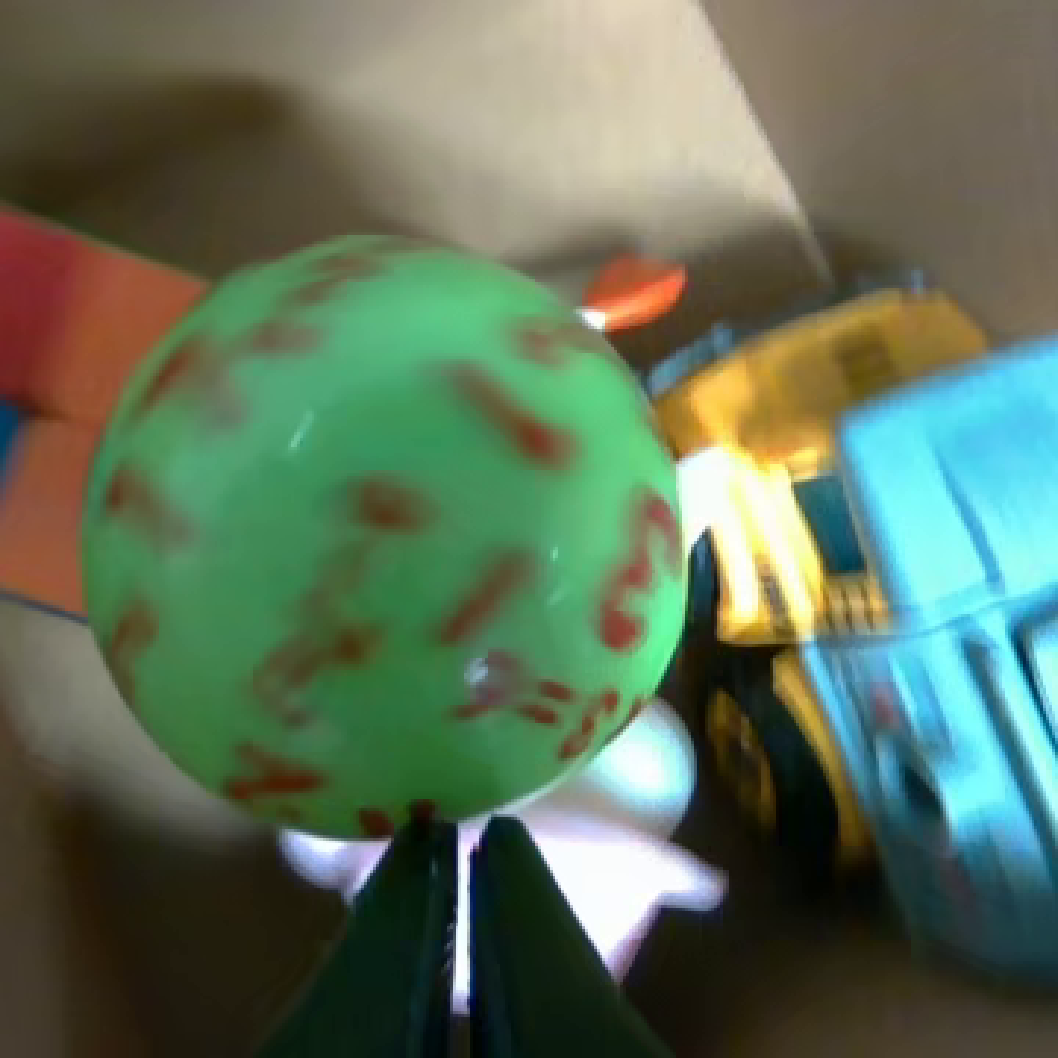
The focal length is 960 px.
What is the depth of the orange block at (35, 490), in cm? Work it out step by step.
Physical span ≈ 2.3 cm
Edges: (26, 596), (41, 421)
Span in pixels = √((41 − 26)² + (596 − 421)²) = 176 px
Distance from the camera = focal length × physical span / span in pixels = 960 × 2.3 / 176 = 12.5 cm
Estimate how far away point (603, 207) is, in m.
0.191
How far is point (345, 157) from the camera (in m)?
0.186
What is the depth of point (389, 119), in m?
0.188
